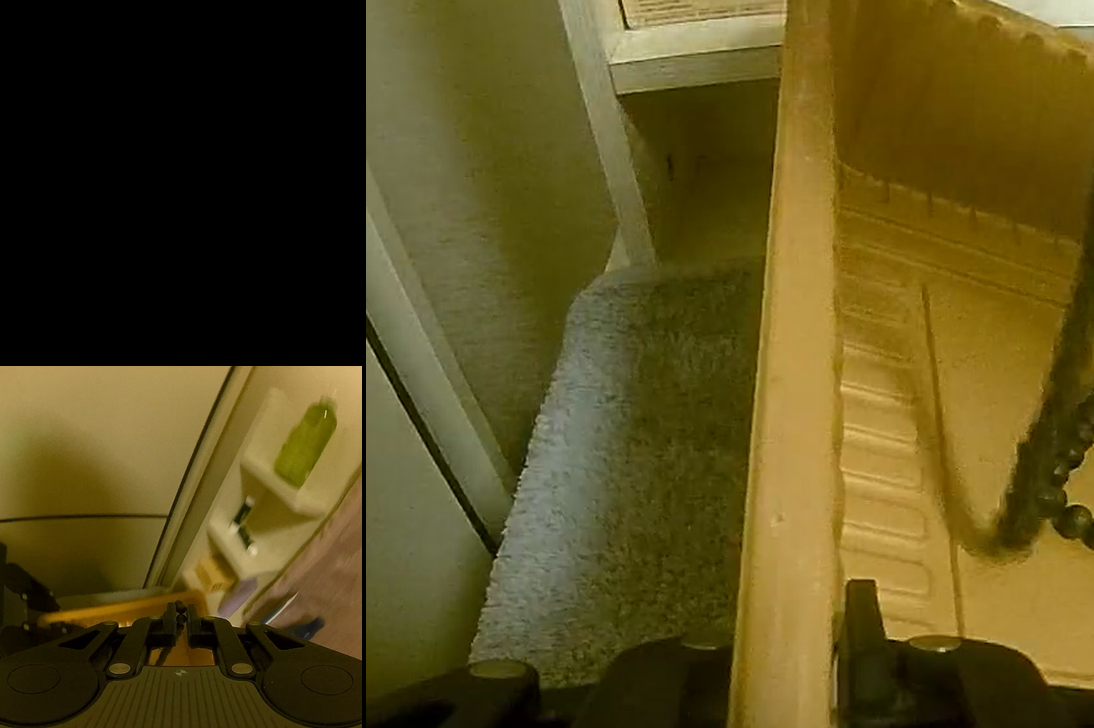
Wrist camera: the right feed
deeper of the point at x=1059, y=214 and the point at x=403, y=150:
the point at x=403, y=150
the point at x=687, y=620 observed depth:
0.268 m
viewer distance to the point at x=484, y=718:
0.081 m
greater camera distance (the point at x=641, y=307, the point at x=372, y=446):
the point at x=372, y=446
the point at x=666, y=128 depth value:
0.373 m
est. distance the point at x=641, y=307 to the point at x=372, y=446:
0.206 m
